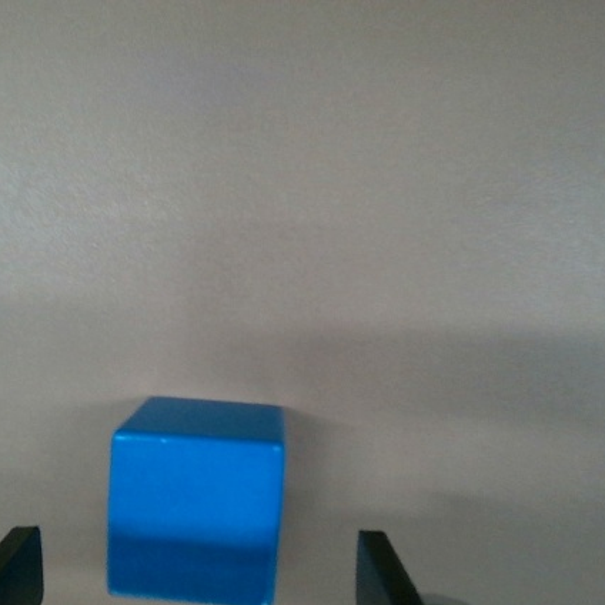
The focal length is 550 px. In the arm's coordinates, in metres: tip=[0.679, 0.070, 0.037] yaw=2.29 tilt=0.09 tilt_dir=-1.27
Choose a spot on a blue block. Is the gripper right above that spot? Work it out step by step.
Blue block: pixel (197, 500)
Spot straight below the gripper: (205, 545)
Error right in the image: about -0.001 m
Error up in the image: about 0.017 m
Image right, in the arm's axes = (cos(yaw), sin(yaw)) = (cos(2.29), sin(2.29)) = (-0.659, 0.752)
Image up, in the arm's axes = (-sin(yaw), cos(yaw)) = (-0.752, -0.659)
Move = error right * image right + error up * image up = -0.001 * (-0.659, 0.752) + 0.017 * (-0.752, -0.659) = (-0.012, -0.012) m
Goal = tip + move = (0.679, 0.070) + (-0.012, -0.012) = (0.667, 0.058) m
Distance to move = sqrt((-0.012)^2 + (-0.012)^2) = 0.017 m
Lined up (within 0.02 m)? 0.017 < 0.02, so yes
